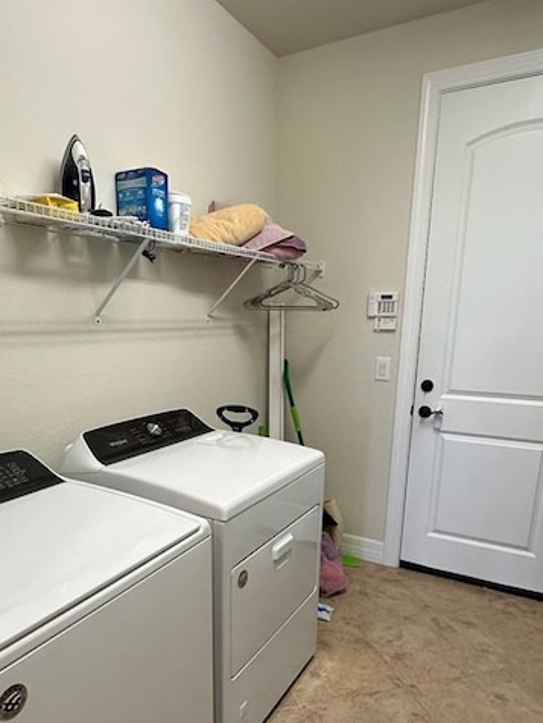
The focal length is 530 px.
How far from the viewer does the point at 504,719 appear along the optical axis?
66.2 inches

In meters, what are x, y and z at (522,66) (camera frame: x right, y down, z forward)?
(1.01, -1.16, 2.46)

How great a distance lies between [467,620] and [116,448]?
69.5 inches

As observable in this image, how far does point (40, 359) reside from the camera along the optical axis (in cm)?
163

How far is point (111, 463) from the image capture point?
62.3 inches

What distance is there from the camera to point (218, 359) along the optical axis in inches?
99.8

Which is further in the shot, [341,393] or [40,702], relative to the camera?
[341,393]

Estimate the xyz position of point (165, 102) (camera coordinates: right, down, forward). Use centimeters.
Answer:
(-41, -94, 217)

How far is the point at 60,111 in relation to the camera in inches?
67.4

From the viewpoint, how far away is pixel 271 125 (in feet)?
9.71

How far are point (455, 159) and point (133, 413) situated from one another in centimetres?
183

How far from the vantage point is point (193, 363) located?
7.73 feet

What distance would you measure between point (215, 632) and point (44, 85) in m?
1.64

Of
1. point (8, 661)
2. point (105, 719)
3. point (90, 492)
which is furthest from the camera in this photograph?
point (90, 492)

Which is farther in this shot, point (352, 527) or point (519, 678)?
point (352, 527)

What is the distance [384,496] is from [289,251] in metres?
1.35

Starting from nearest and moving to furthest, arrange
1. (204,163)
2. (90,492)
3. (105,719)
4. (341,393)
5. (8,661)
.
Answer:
(8,661), (105,719), (90,492), (204,163), (341,393)

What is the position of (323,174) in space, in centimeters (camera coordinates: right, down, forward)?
(25, -90, 290)

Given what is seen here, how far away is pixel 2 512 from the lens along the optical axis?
1.15 m

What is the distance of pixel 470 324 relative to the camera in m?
2.58

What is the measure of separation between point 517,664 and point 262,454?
1358 millimetres

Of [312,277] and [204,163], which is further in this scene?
[312,277]

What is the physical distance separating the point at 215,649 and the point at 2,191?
55.2 inches
